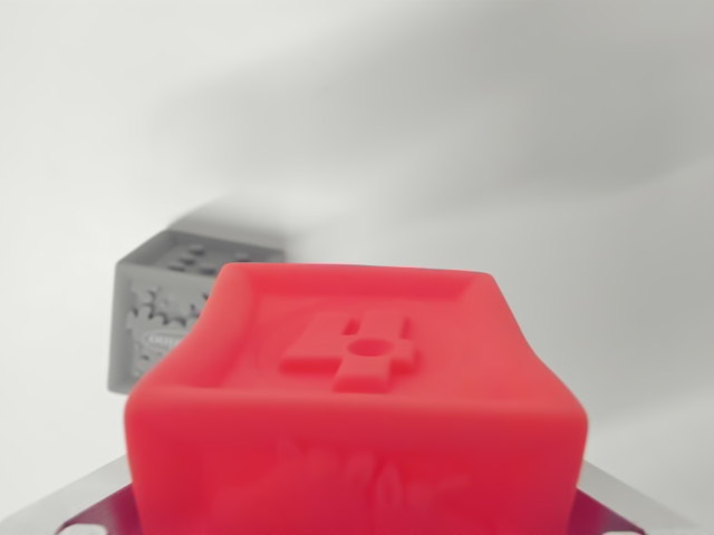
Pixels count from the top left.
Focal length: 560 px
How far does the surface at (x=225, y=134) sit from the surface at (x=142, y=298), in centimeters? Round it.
About 8 cm.
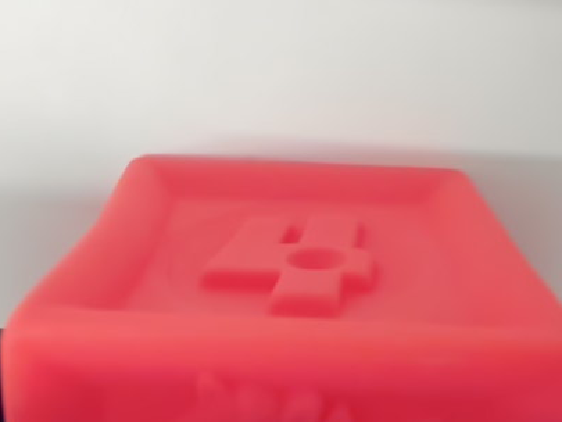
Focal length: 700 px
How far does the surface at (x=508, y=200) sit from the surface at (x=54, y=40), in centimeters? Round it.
About 7 cm.
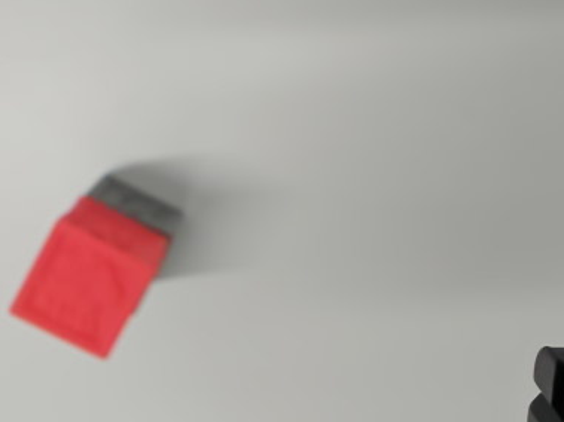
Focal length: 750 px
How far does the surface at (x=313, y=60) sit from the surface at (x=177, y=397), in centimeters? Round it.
About 23 cm.
